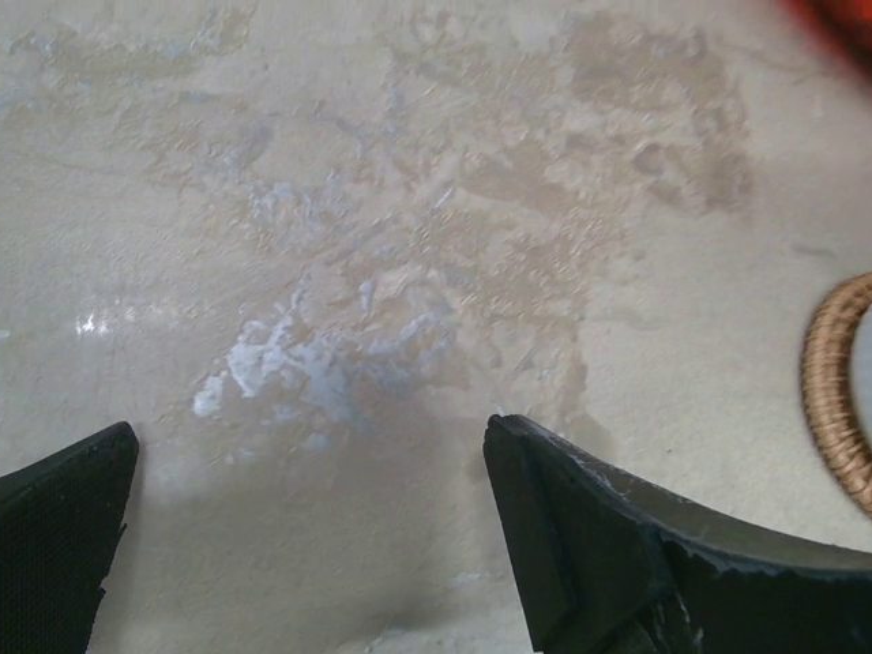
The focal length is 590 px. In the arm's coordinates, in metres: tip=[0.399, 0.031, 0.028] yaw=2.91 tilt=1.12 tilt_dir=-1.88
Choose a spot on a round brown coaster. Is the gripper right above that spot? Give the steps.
Round brown coaster: pixel (869, 484)
Spot straight below the gripper: (313, 438)
Gap right in the image ≈ 0.179 m
Gap up in the image ≈ -0.012 m
Image right, in the arm's axes = (cos(yaw), sin(yaw)) = (cos(2.91), sin(2.91)) = (-0.973, 0.230)
Image up, in the arm's axes = (-sin(yaw), cos(yaw)) = (-0.230, -0.973)
Move = gap right × image right + gap up × image up = 0.179 × (-0.973, 0.230) + (-0.012) × (-0.230, -0.973) = (-0.171, 0.053) m
New position = tip + move = (0.399, 0.031) + (-0.171, 0.053) = (0.228, 0.084) m
Length of the move = √((-0.171)² + 0.053²) = 0.179 m
Lined up (within 0.02 m)? 0.179 ≥ 0.02, so no
